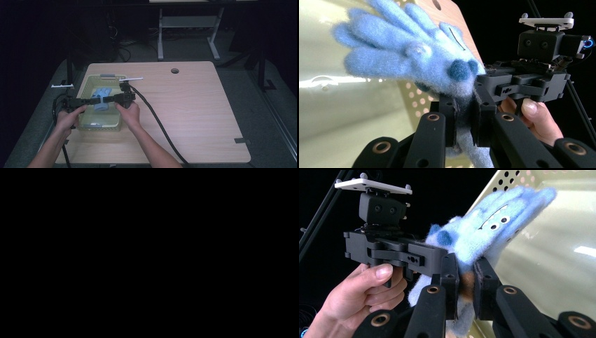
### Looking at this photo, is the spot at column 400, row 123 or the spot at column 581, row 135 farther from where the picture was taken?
The spot at column 581, row 135

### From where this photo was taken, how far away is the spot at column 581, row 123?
47 in

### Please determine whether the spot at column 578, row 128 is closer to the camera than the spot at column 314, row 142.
No

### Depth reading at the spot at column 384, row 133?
8 in

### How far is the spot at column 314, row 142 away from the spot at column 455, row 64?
6 in

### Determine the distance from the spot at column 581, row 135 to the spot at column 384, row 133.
63 in

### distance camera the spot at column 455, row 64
4 in

